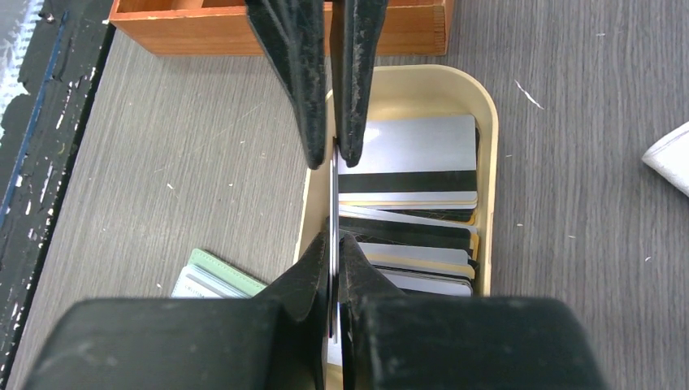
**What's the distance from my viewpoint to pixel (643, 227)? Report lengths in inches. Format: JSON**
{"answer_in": 7.4}

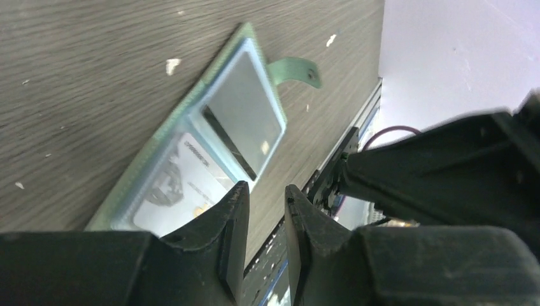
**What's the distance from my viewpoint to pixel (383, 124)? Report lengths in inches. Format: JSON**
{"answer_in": 27.1}

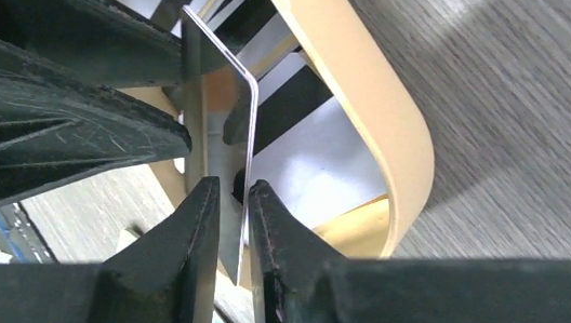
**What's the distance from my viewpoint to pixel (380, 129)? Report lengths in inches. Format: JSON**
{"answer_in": 5.3}

